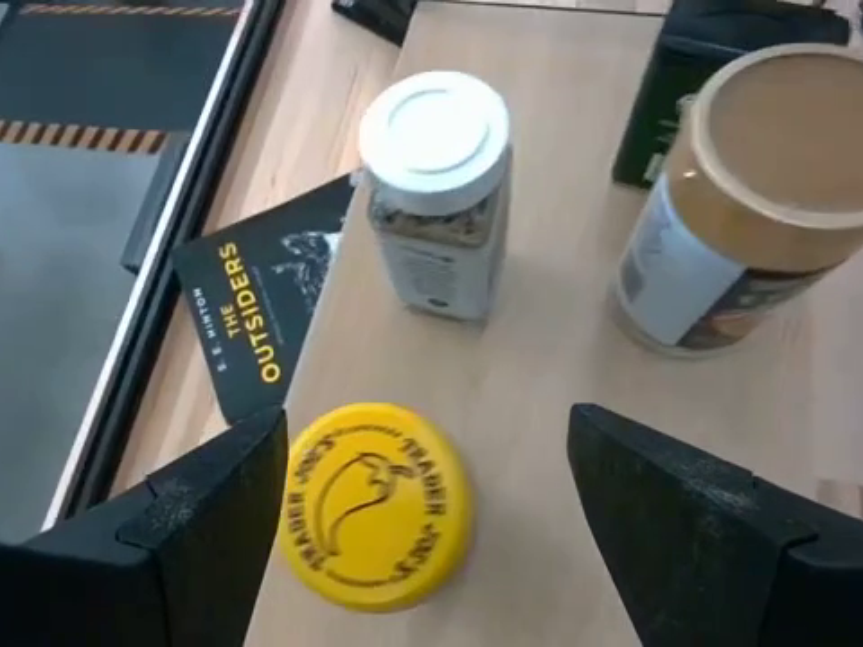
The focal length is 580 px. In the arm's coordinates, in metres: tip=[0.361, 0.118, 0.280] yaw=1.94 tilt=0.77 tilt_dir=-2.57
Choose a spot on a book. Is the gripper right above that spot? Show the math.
Book: pixel (270, 308)
Going straight down, the gripper lands at: (447, 459)
Gap right in the picture ≈ -0.141 m
Gap up in the picture ≈ 0.154 m
Picture right, in the arm's axes = (cos(yaw), sin(yaw)) = (cos(1.94), sin(1.94)) = (-0.361, 0.933)
Picture up, in the arm's axes = (-sin(yaw), cos(yaw)) = (-0.933, -0.361)
Move = gap right × picture right + gap up × picture up = -0.141 × (-0.361, 0.933) + 0.154 × (-0.933, -0.361) = (-0.093, -0.187) m
New position = tip + move = (0.361, 0.118) + (-0.093, -0.187) = (0.268, -0.069) m
Distance to move = √((-0.093)² + (-0.187)²) = 0.209 m
Lined up (within 0.02 m)? 0.209 ≥ 0.02, so no
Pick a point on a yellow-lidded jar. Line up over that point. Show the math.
Yellow-lidded jar: pixel (378, 504)
Going straight down, the gripper lands at: (447, 459)
Gap right in the picture ≈ -0.016 m
Gap up in the picture ≈ -0.010 m
Picture right, in the arm's axes = (cos(yaw), sin(yaw)) = (cos(1.94), sin(1.94)) = (-0.361, 0.933)
Picture up, in the arm's axes = (-sin(yaw), cos(yaw)) = (-0.933, -0.361)
Move = gap right × picture right + gap up × picture up = -0.016 × (-0.361, 0.933) + (-0.010) × (-0.933, -0.361) = (0.015, -0.011) m
New position = tip + move = (0.361, 0.118) + (0.015, -0.011) = (0.376, 0.107) m
Distance to move = √(0.015² + (-0.011)²) = 0.019 m
Already lined up (within 0.02 m)? 0.019 < 0.02, so yes
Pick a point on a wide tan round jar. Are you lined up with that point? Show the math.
Wide tan round jar: pixel (772, 180)
Going straight down, the gripper lands at: (447, 459)
Gap right in the picture ≈ 0.087 m
Gap up in the picture ≈ 0.067 m
Picture right, in the arm's axes = (cos(yaw), sin(yaw)) = (cos(1.94), sin(1.94)) = (-0.361, 0.933)
Picture up, in the arm's axes = (-sin(yaw), cos(yaw)) = (-0.933, -0.361)
Move = gap right × picture right + gap up × picture up = 0.087 × (-0.361, 0.933) + 0.067 × (-0.933, -0.361) = (-0.094, 0.057) m
New position = tip + move = (0.361, 0.118) + (-0.094, 0.057) = (0.267, 0.175) m
Distance to move = √((-0.094)² + 0.057²) = 0.110 m
Lined up (within 0.02 m)? 0.110 ≥ 0.02, so no
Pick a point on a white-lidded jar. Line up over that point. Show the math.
White-lidded jar: pixel (435, 189)
Going straight down, the gripper lands at: (447, 459)
Gap right in the picture ≈ 0.001 m
Gap up in the picture ≈ 0.076 m
Picture right, in the arm's axes = (cos(yaw), sin(yaw)) = (cos(1.94), sin(1.94)) = (-0.361, 0.933)
Picture up, in the arm's axes = (-sin(yaw), cos(yaw)) = (-0.933, -0.361)
Move = gap right × picture right + gap up × picture up = 0.001 × (-0.361, 0.933) + 0.076 × (-0.933, -0.361) = (-0.071, -0.027) m
New position = tip + move = (0.361, 0.118) + (-0.071, -0.027) = (0.290, 0.091) m
Distance to move = √((-0.071)² + (-0.027)²) = 0.076 m
Already lined up (within 0.02 m)? 0.076 ≥ 0.02, so no
